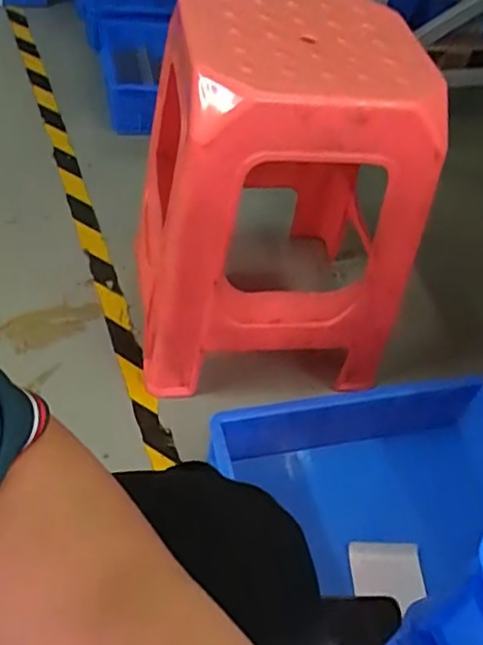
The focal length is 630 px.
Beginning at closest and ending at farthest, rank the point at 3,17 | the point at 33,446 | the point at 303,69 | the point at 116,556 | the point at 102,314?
the point at 116,556 < the point at 33,446 < the point at 303,69 < the point at 102,314 < the point at 3,17

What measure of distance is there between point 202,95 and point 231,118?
0.157 ft

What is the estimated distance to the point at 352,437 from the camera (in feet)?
2.889

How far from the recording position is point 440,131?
700mm

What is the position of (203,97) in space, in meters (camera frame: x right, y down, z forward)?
(-0.041, -0.238, 0.670)

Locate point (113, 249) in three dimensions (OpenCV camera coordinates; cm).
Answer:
(-21.8, -12.4, 106.8)

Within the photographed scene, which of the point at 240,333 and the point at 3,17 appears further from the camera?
the point at 3,17

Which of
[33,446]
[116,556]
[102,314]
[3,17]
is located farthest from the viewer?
[3,17]

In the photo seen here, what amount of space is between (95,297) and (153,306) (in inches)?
7.32

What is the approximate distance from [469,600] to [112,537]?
0.172 metres

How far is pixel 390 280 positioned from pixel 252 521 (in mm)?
507

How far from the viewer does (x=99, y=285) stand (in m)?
1.004

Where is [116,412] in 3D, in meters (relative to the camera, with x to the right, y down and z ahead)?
(-0.176, 0.127, 0.887)

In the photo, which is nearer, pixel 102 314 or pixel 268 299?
pixel 268 299

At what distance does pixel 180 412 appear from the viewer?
0.934 meters

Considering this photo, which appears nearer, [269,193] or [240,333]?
[240,333]

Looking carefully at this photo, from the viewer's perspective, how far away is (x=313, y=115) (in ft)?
2.113

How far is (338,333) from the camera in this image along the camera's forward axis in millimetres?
867

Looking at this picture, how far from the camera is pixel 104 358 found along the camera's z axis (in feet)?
3.054

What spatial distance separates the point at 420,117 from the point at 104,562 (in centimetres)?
57.3

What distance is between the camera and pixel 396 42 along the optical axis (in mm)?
745

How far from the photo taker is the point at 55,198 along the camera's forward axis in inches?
43.45

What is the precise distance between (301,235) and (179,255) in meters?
0.435
